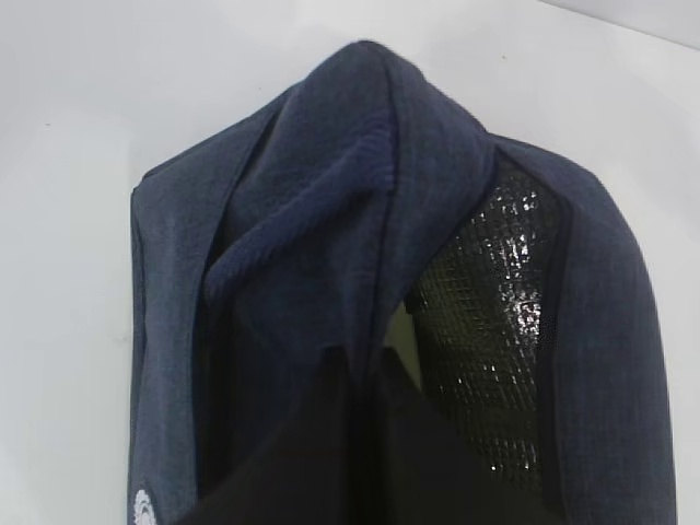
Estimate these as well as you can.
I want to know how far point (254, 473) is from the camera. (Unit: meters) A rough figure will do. Its depth is about 0.07 meters.
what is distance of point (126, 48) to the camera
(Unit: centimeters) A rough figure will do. The camera is 28 centimeters from point (126, 48).
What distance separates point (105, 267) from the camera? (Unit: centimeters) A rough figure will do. 25 centimeters or so.
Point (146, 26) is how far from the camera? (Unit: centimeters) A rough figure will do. About 29 centimeters from the camera.
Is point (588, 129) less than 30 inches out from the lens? yes
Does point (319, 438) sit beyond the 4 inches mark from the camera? no
